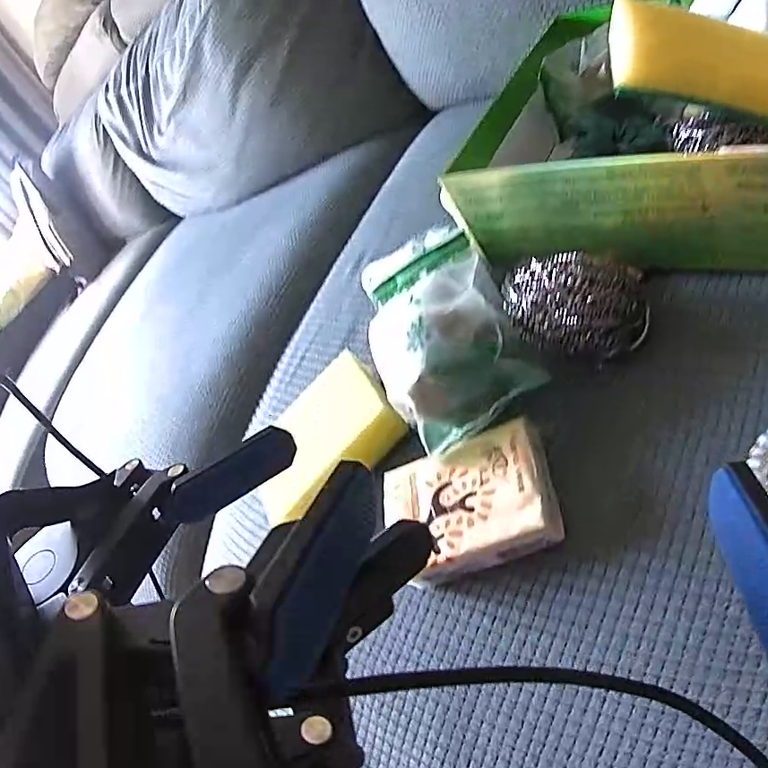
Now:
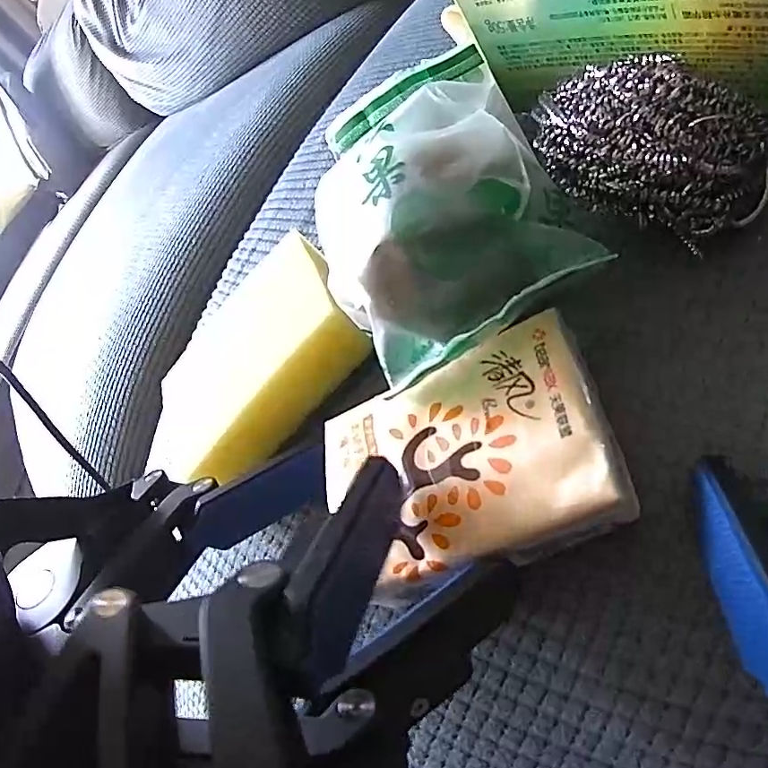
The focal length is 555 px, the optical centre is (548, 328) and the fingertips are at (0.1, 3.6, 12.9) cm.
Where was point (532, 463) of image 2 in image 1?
[502, 505]
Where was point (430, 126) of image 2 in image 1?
[442, 299]
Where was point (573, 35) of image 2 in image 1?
[528, 224]
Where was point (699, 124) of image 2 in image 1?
[593, 298]
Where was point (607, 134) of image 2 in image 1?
[542, 307]
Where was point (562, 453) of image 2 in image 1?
[518, 500]
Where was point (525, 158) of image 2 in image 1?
[499, 321]
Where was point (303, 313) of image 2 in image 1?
[362, 410]
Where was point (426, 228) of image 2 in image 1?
[445, 365]
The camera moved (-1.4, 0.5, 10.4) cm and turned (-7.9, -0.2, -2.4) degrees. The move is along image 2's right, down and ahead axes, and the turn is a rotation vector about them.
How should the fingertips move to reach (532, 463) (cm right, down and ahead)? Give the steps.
Same point in image 1: (502, 505)
Lens distortion: too large to triangulate
Estimated depth ≈ 11.7 cm
Right of the camera = (x − centre x) × depth / focal length = (532 − 548) × 11.7 / 555 = -0.3 cm
Down from the camera = (y − centre y) × depth / focal length = (463 − 328) × 11.7 / 555 = 2.8 cm
Offset = (right, down, depth) − fingertips = (-0.3, 2.8, 11.7) − (0.1, 3.6, 12.9) = (-0.4, -0.8, -1.2) cm
If I closed now, would that point be between the fingertips? maybe
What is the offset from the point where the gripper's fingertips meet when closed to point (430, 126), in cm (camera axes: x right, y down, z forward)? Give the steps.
Same point in image 1: (442, 299)
Lens distortion: too large to triangulate
Estimated depth ≈ 13.8 cm
Right of the camera ≈ -3.1 cm
Down from the camera ≈ -5.4 cm
Offset = (right, down, depth) − fingertips = (-3.1, -5.4, 13.8) − (0.1, 3.6, 12.9) = (-3.2, -9.0, 0.9) cm
If I closed now, would that point be between the fingertips? no
